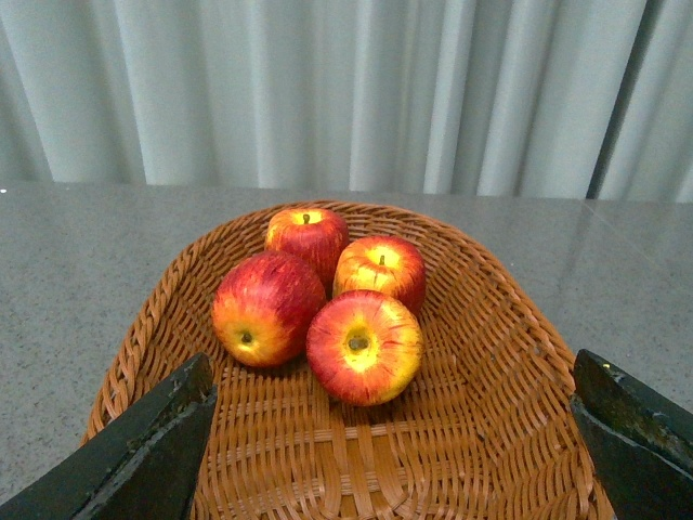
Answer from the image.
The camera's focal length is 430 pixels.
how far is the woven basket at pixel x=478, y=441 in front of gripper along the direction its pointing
around 8.6cm
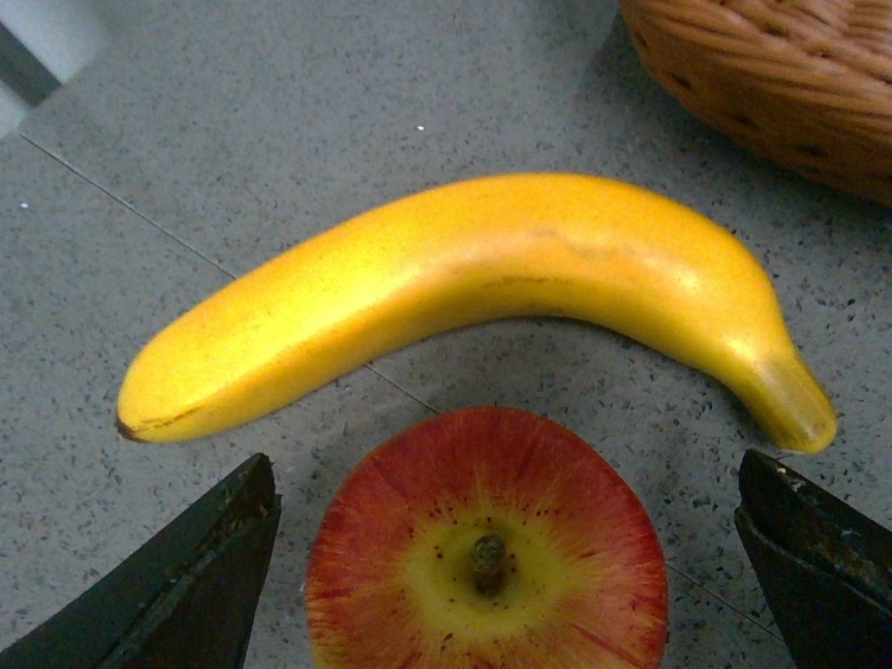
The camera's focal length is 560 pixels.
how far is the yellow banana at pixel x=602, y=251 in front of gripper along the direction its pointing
around 5.6cm
